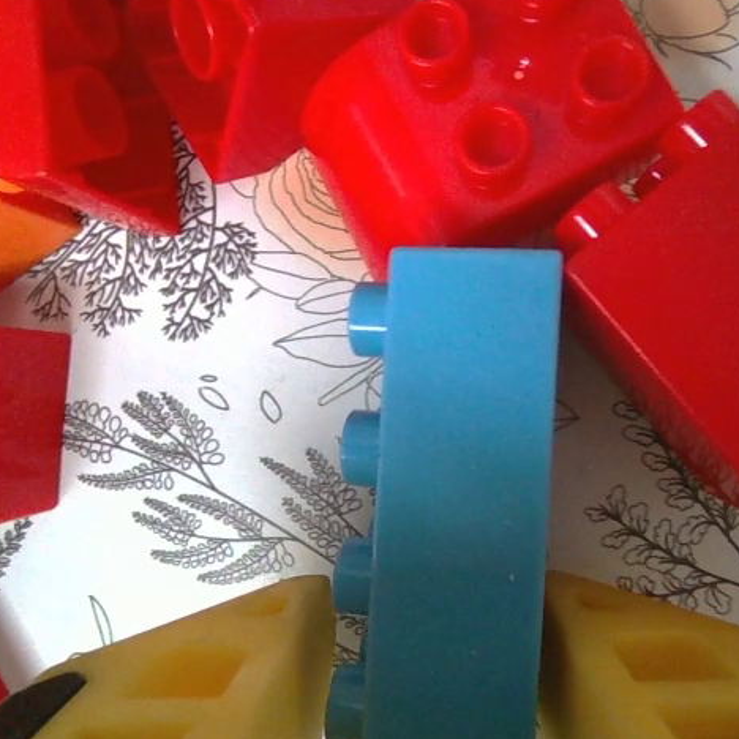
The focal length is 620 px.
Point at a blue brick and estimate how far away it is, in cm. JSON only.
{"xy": [447, 577], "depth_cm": 6.7}
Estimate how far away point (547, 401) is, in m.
0.066
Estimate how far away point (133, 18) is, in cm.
9.2
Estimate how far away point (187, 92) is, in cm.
9.4
